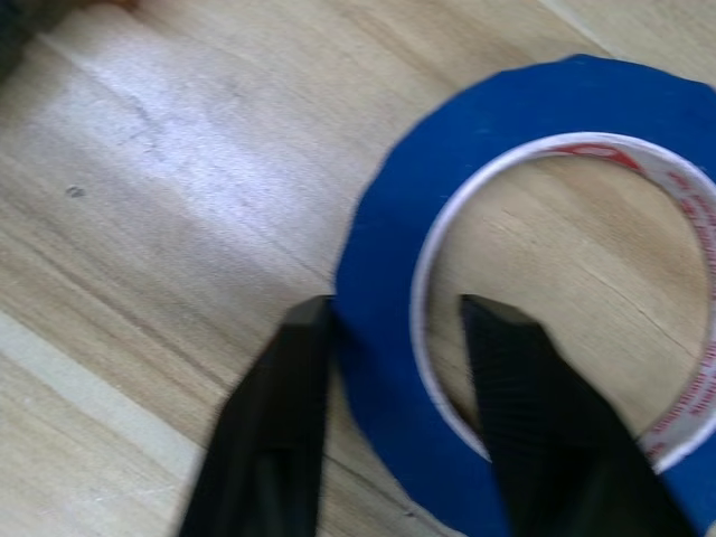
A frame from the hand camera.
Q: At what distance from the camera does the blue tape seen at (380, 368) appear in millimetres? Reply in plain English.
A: Roughly 95 mm.
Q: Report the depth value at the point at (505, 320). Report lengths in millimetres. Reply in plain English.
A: It's roughly 80 mm from the lens.
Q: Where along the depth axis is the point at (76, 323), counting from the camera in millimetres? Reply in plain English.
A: It's roughly 106 mm from the lens.
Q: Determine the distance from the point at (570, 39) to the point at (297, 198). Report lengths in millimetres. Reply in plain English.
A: roughly 82 mm
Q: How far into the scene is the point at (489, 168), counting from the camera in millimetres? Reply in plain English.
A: 96 mm from the camera.
